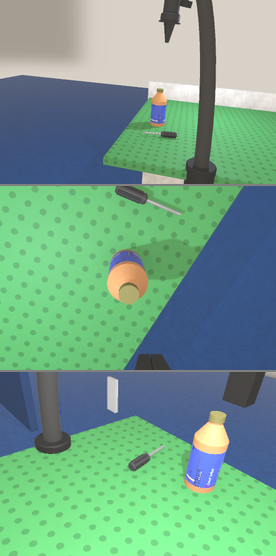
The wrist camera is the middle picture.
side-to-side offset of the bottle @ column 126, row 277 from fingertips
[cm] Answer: left 2.0
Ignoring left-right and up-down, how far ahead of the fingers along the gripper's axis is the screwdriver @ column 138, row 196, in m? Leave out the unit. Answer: 0.348
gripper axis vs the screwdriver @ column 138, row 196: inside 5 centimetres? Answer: no
